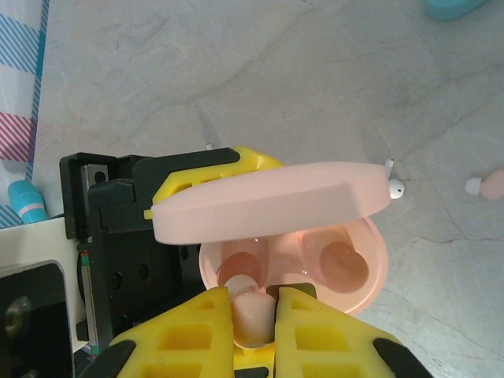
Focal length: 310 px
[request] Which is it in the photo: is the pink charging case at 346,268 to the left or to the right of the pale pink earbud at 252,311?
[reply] right
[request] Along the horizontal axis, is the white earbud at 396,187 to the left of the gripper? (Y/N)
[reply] N
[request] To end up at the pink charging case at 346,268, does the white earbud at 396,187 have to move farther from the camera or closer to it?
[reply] closer
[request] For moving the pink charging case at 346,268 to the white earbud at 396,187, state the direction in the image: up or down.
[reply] up
